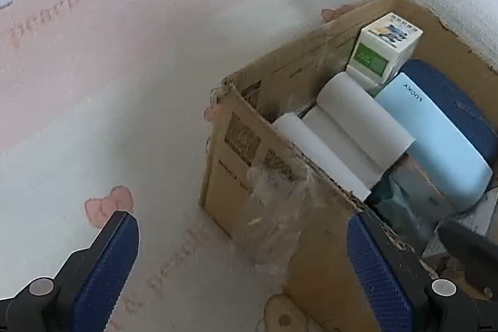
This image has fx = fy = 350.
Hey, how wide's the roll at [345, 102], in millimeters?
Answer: 42 mm
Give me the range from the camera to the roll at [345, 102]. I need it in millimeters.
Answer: 328 mm
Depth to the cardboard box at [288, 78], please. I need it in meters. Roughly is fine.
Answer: 0.28 m
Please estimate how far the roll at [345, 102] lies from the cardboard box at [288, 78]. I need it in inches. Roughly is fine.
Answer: 3 in
